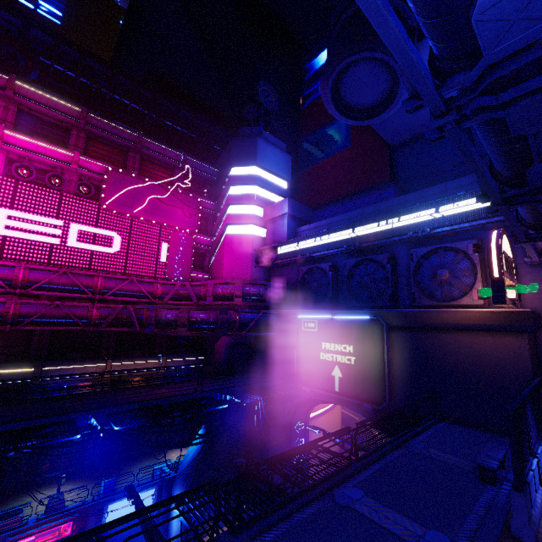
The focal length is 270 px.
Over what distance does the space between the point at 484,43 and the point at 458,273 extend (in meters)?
16.8

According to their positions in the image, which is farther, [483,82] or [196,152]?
[196,152]

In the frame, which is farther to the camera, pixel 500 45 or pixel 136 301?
pixel 136 301

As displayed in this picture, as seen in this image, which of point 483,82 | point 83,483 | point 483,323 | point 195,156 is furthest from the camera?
point 195,156

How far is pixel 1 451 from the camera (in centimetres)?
1030

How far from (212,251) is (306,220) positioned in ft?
39.5

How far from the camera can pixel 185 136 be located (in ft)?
129

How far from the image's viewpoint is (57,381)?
22.7 meters

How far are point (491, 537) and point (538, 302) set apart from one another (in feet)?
44.1

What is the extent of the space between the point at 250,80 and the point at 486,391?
48670 mm

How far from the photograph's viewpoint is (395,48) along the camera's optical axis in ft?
11.7

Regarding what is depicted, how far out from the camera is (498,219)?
15.0 meters

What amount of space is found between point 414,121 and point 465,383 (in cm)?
2327

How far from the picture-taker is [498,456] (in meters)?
9.21

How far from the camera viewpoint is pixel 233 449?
24891mm

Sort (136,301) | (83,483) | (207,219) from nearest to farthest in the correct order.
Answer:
1. (83,483)
2. (136,301)
3. (207,219)

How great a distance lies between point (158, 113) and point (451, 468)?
45927 mm

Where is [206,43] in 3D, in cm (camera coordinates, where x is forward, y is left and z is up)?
(4500, 1076, 3776)

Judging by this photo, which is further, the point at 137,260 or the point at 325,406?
the point at 325,406

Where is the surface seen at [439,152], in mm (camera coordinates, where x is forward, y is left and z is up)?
(26531, -16458, 11649)

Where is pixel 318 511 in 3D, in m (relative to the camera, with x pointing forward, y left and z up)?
(7.17, -1.27, -6.37)

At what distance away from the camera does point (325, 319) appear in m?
20.6

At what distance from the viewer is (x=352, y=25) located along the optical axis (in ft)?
57.4
